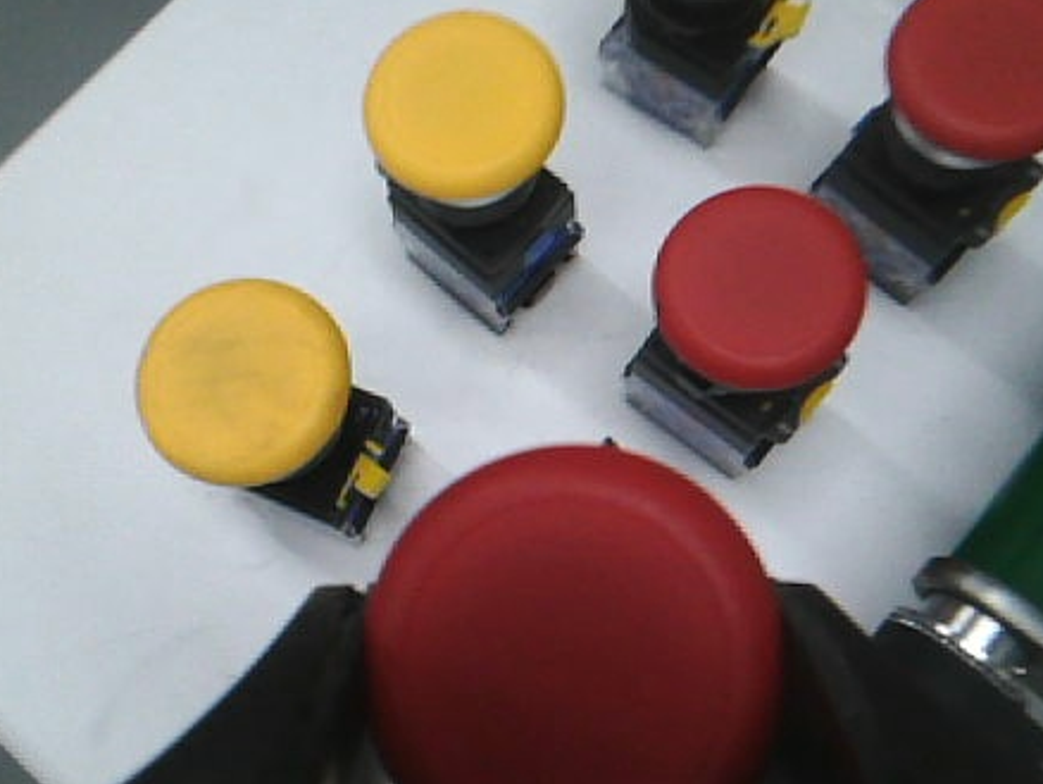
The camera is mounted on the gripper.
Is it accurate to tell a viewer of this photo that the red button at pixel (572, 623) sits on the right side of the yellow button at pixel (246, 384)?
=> yes
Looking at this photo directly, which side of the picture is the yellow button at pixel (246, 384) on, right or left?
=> left
